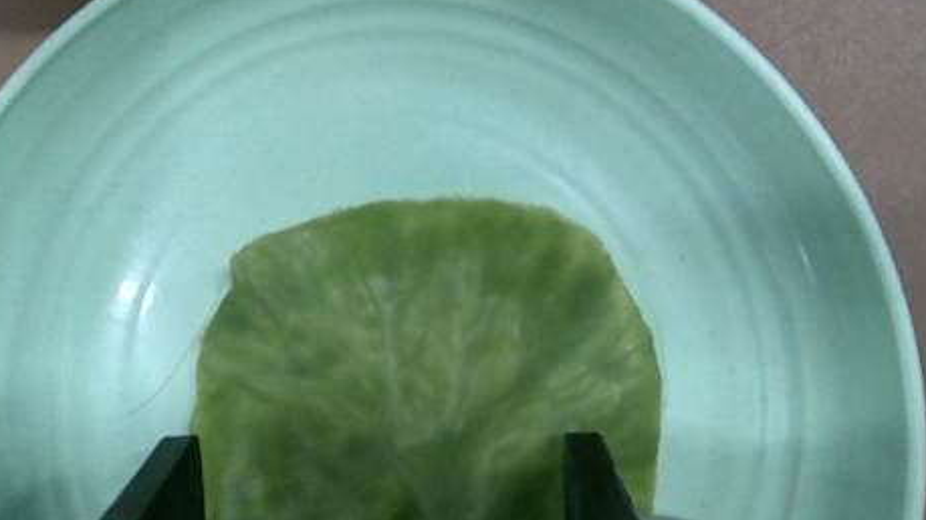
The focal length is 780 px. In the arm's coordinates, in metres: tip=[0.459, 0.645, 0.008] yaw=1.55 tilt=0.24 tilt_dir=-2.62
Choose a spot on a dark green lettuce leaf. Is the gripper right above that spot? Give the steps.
Dark green lettuce leaf: pixel (420, 371)
Spot straight below the gripper: (383, 456)
Offset right in the picture ~ 0.009 m
Offset up in the picture ~ 0.019 m
Picture right, in the arm's axes = (cos(yaw), sin(yaw)) = (cos(1.55), sin(1.55)) = (0.021, 1.000)
Picture up, in the arm's axes = (-sin(yaw), cos(yaw)) = (-1.000, 0.021)
Move = offset right * picture right + offset up * picture up = 0.009 * (0.021, 1.000) + 0.019 * (-1.000, 0.021) = (-0.019, 0.009) m
New position = tip + move = (0.459, 0.645) + (-0.019, 0.009) = (0.440, 0.654) m
Length of the move = sqrt((-0.019)**2 + 0.009**2) = 0.021 m
Lined up (within 0.02 m)? 0.021 >= 0.02, so no
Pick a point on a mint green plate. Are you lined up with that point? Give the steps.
Mint green plate: pixel (390, 49)
Spot straight below the gripper: (383, 456)
Offset right in the picture ~ 0.002 m
Offset up in the picture ~ 0.086 m
Picture right, in the arm's axes = (cos(yaw), sin(yaw)) = (cos(1.55), sin(1.55)) = (0.021, 1.000)
Picture up, in the arm's axes = (-sin(yaw), cos(yaw)) = (-1.000, 0.021)
Move = offset right * picture right + offset up * picture up = 0.002 * (0.021, 1.000) + 0.086 * (-1.000, 0.021) = (-0.086, 0.004) m
New position = tip + move = (0.459, 0.645) + (-0.086, 0.004) = (0.373, 0.649) m
Length of the move = sqrt((-0.086)**2 + 0.004**2) = 0.086 m
Lined up (within 0.02 m)? 0.086 >= 0.02, so no
